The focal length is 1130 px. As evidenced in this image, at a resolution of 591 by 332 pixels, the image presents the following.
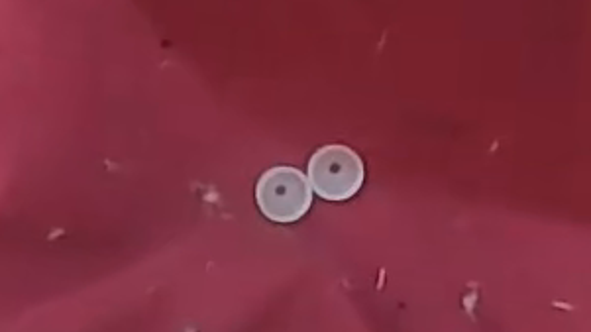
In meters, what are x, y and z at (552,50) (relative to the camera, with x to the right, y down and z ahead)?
(0.073, -0.033, 0.321)

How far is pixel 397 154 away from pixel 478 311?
0.172 ft

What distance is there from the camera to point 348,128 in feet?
1.127

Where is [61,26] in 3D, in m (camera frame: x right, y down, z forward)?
(-0.059, -0.035, 0.286)

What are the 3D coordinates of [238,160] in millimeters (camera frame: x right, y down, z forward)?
(-17, -2, 341)

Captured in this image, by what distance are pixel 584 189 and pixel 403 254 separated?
0.190 feet

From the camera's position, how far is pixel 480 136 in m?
0.335

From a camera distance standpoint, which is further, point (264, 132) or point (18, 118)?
point (264, 132)

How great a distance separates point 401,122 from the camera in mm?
340

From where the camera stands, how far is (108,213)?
30.9 cm

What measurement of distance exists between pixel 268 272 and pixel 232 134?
51 millimetres

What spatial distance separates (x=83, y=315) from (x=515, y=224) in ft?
0.418

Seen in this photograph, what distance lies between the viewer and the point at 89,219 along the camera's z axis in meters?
0.304

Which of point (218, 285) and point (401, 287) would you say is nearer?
point (218, 285)

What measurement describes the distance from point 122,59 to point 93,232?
0.048m

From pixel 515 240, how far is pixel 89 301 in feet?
0.409

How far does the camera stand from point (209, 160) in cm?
33.9

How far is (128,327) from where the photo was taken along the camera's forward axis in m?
0.296

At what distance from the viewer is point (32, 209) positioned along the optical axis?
291 mm

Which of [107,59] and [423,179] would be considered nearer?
[107,59]

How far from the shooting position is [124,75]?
0.993ft
